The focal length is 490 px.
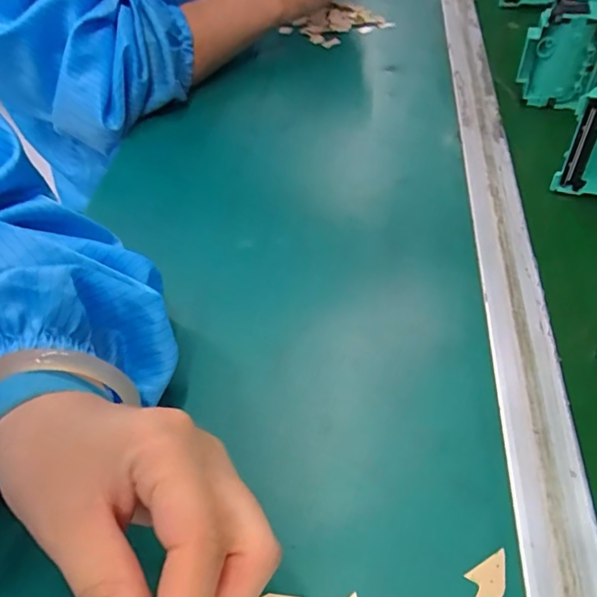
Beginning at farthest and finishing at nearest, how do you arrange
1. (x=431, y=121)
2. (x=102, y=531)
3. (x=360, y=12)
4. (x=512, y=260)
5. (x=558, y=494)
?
(x=360, y=12) > (x=431, y=121) > (x=512, y=260) > (x=558, y=494) > (x=102, y=531)

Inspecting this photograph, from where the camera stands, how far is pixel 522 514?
0.21 meters

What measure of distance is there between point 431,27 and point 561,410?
487mm

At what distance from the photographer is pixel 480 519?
216mm

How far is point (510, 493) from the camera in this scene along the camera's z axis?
223 millimetres

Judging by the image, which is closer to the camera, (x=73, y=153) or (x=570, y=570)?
(x=570, y=570)

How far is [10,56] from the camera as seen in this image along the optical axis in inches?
18.15

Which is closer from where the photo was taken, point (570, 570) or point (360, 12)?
point (570, 570)

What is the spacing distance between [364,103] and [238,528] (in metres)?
0.44

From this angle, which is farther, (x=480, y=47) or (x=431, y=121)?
(x=480, y=47)

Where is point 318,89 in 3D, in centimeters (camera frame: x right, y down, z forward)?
(2.3, -21.0, 53.6)

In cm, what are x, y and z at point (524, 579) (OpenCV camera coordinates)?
(10.0, 12.4, 19.6)

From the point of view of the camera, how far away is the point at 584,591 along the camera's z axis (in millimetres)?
190

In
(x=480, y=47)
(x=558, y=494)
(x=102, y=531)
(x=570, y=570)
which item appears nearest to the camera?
(x=102, y=531)

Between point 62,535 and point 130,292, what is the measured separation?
136 mm

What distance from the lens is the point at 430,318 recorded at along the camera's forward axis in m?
0.34

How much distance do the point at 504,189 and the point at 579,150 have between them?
57 mm

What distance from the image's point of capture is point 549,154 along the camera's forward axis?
1.493ft

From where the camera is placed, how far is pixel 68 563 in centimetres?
14.8

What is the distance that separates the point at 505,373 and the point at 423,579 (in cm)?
12.3

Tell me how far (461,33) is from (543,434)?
0.49 metres

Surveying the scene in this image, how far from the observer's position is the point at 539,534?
20.7 centimetres

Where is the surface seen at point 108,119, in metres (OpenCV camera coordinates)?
(-0.165, -0.154, 0.476)
